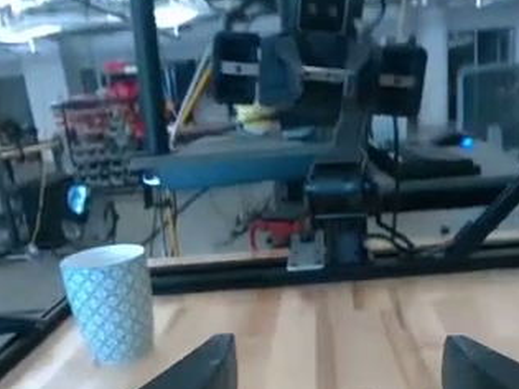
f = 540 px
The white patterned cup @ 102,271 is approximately 7.5 cm in width.
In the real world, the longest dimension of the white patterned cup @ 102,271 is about 12.5 cm.
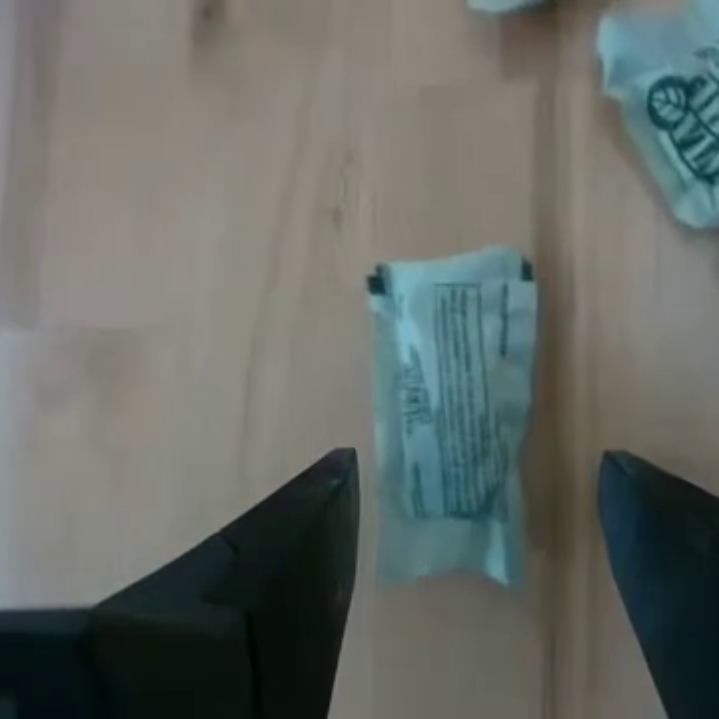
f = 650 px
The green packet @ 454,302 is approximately 2.8 cm in width.
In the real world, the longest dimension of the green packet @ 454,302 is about 5.4 cm.
